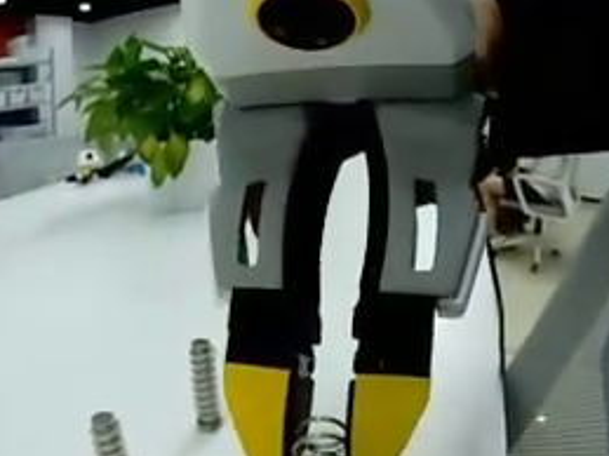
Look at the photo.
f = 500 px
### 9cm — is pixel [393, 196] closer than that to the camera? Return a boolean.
false

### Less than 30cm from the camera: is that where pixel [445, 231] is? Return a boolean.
true

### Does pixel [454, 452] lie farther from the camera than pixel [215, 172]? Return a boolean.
false

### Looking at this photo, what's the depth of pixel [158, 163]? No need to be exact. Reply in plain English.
It's roughly 81cm from the lens.

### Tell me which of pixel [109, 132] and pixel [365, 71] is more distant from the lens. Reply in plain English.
Farther: pixel [109, 132]

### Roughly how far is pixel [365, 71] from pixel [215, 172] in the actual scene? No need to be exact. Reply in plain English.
About 78cm apart.

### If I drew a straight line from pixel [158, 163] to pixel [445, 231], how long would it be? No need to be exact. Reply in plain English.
It's about 75cm.

